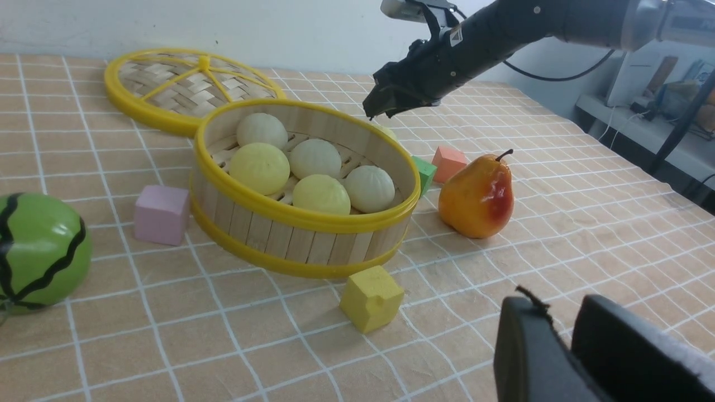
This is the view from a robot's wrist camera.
> The spot at pixel (556, 190) or the spot at pixel (623, 292): which one is nearer the camera?
A. the spot at pixel (556, 190)
B. the spot at pixel (623, 292)
B
> Between the spot at pixel (252, 131) and the spot at pixel (60, 49), how much farther out is the latter?
A. 13.0 cm
B. 22.8 cm
C. 69.9 cm
D. 39.9 cm
A
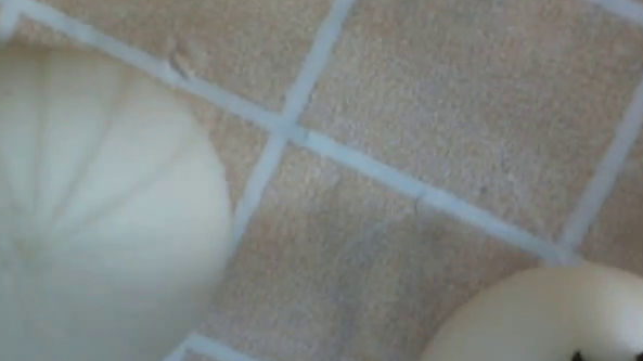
> The spot at pixel (564, 338) or the spot at pixel (494, 101): which one is nearer the camera?
A. the spot at pixel (564, 338)
B. the spot at pixel (494, 101)
A
> Between the spot at pixel (542, 289) and the spot at pixel (415, 292), how much farther out is the latter?
A. 2.3 cm
B. 0.6 cm
C. 1.2 cm
A
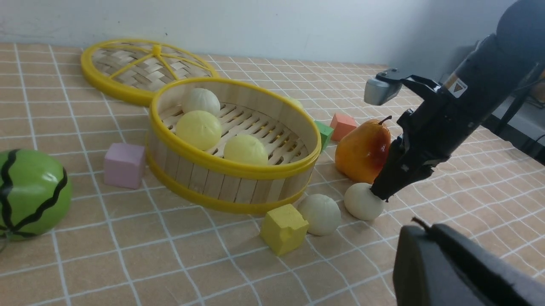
> The spot at pixel (228, 239) or the spot at pixel (276, 154): which one is nearer the camera?
A. the spot at pixel (276, 154)
B. the spot at pixel (228, 239)
B
> Between the spot at pixel (349, 262) and the spot at pixel (94, 20), how much farther out is the latter?
A. 23.9 cm
B. 45.5 cm
C. 165.5 cm
D. 86.8 cm
A
